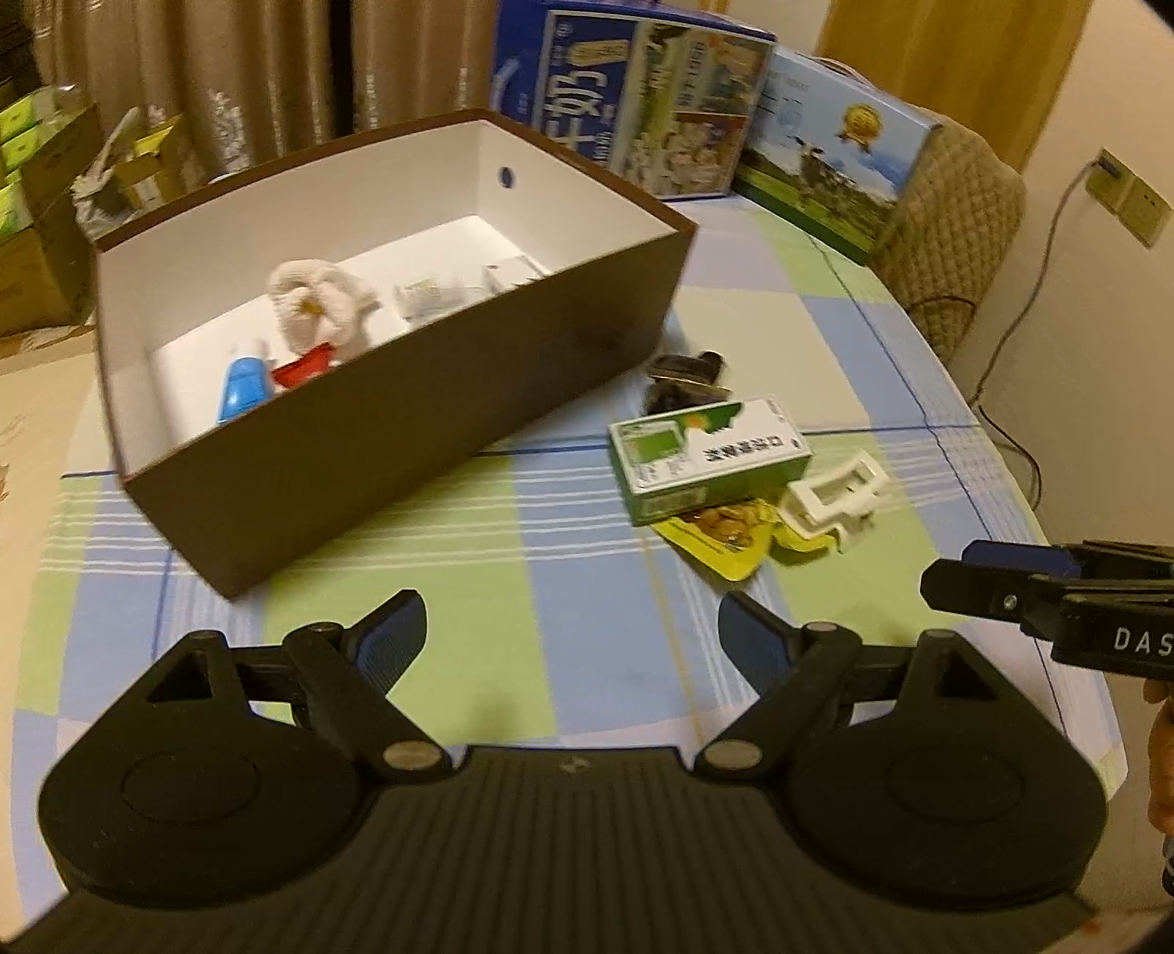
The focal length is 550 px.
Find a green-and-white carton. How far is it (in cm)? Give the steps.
Position in the image: (704, 458)
Edge pixels: (700, 405), (722, 504)
Apparent size = √((722 - 700)² + (504 - 405)²) = 101 px
Actual size ≈ 6.2 cm
Distance = focal length · actual size / apparent size = 550 · 6.2 / 101 = 33.8 cm
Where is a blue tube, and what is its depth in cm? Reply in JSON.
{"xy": [243, 386], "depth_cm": 31.0}
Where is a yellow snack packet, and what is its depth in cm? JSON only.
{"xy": [723, 531], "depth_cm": 30.2}
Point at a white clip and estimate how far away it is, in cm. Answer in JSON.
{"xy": [837, 495], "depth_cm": 33.3}
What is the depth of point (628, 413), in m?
0.377
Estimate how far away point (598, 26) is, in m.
0.356
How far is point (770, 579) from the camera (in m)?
0.314
